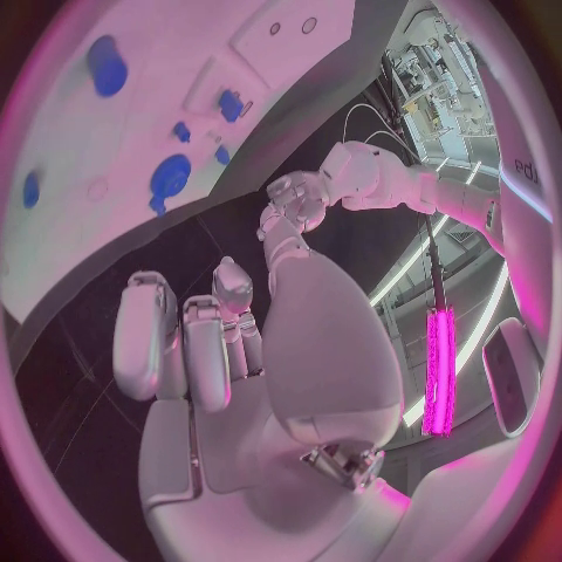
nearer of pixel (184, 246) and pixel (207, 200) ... pixel (207, 200)
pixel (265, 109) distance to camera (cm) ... 21.1
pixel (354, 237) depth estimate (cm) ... 105.0
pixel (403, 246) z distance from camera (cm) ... 110.3
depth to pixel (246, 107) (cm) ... 16.4
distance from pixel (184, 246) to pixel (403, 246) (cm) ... 163.6
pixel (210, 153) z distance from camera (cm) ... 21.5
